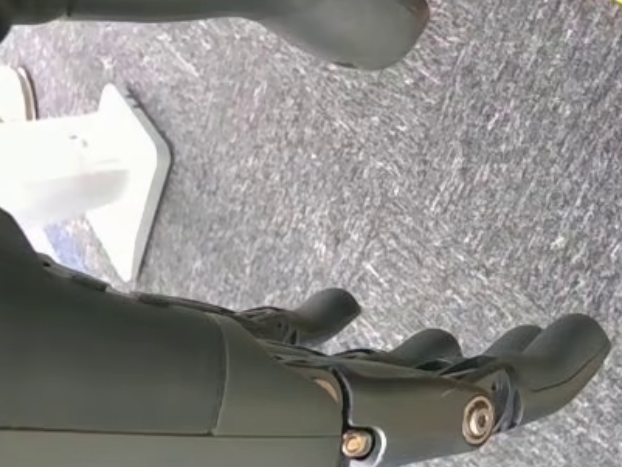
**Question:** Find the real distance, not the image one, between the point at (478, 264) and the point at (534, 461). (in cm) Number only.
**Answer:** 14.8

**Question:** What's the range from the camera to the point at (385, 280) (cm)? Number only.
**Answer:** 58.3

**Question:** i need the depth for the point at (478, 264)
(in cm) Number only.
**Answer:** 51.9

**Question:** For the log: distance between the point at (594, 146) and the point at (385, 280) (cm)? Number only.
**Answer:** 21.2

